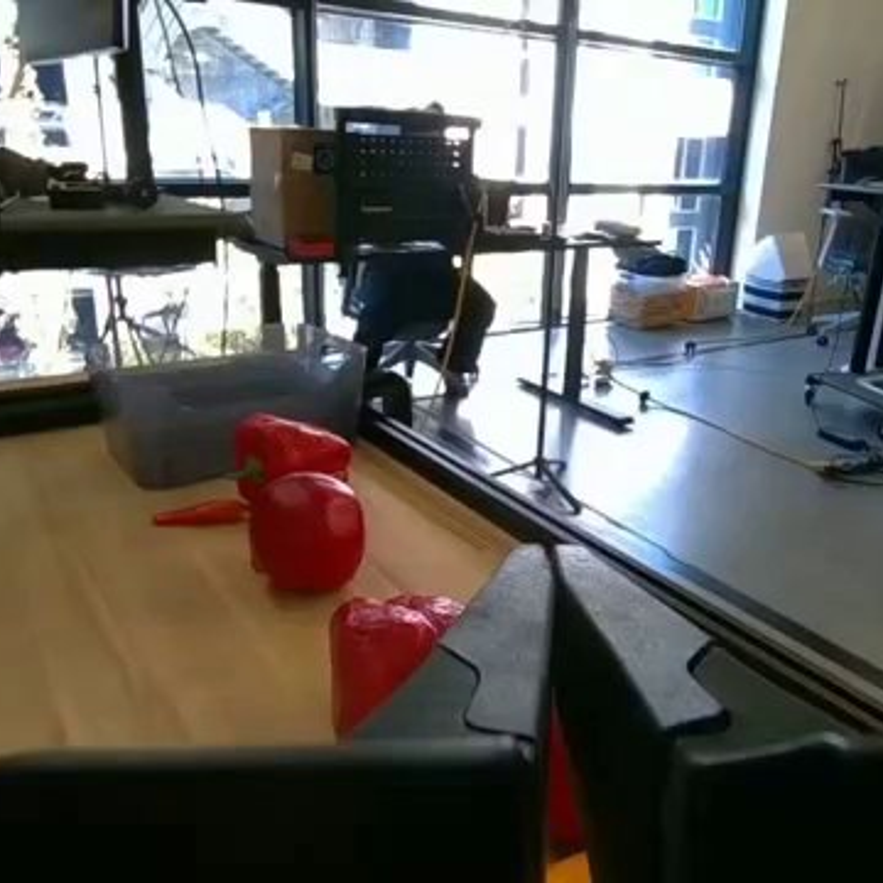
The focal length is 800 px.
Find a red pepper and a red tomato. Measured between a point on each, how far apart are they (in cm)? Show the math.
Red pepper: pixel (283, 445), depth: about 51.7 cm
Red tomato: pixel (310, 528), depth: about 43.1 cm
Offset in the image plane: about 5.8 cm
Depth offset = 51.7 - 43.1 = 8.6 cm
Distance = sqrt(offset in the image plane^2 + depth offset^2) = sqrt(5.8^2 + 8.6^2) = 10.4 cm
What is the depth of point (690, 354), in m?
4.56
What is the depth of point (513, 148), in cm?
428.0
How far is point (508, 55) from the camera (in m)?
4.11
